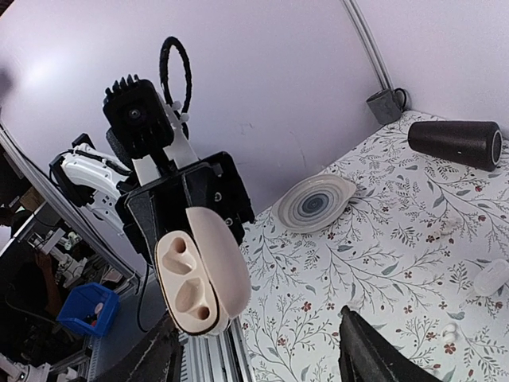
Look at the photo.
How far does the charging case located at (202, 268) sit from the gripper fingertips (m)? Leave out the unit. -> 0.035
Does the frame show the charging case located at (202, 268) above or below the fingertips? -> above
